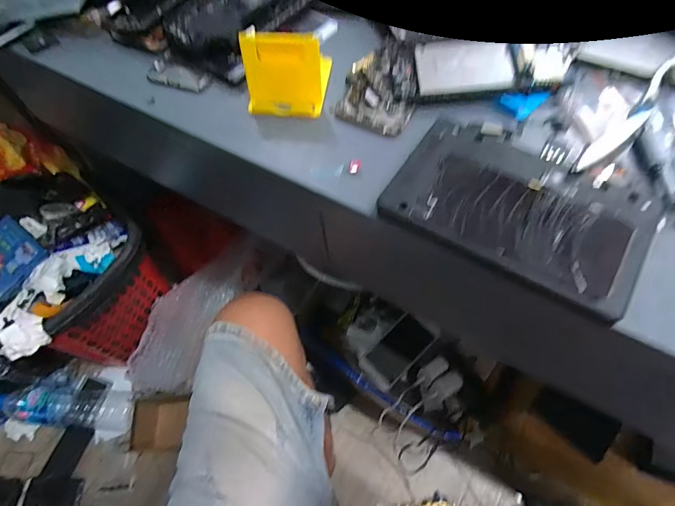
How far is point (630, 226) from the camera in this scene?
27.8 cm

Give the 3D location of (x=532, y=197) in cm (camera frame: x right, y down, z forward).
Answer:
(14.3, -4.1, 29.7)

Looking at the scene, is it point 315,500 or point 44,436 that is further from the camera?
point 44,436

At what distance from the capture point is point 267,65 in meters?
0.362

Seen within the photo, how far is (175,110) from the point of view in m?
0.393

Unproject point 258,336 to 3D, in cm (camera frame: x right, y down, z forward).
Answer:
(-9.6, 10.1, 48.9)

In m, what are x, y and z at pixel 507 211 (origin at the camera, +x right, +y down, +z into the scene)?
(0.123, -0.030, 0.294)

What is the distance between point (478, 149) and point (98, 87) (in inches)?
15.11

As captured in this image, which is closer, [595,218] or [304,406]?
[595,218]

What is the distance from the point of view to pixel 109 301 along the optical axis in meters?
0.784

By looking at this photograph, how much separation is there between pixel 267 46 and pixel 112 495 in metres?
0.971

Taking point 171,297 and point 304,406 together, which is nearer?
point 304,406

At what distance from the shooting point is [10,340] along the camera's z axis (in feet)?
2.192

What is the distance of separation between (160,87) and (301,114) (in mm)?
153

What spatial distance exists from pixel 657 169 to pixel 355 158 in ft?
0.779

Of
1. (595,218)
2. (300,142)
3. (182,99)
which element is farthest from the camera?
(182,99)

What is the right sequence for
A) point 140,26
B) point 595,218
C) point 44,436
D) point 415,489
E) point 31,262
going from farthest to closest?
point 44,436, point 415,489, point 31,262, point 140,26, point 595,218

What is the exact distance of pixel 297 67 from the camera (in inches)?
14.09

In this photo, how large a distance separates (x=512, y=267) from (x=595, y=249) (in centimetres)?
5.6

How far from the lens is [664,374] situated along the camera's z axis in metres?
0.586

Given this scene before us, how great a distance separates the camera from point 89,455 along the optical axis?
0.909 meters

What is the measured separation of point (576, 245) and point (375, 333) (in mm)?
551

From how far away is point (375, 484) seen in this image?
86.2 cm
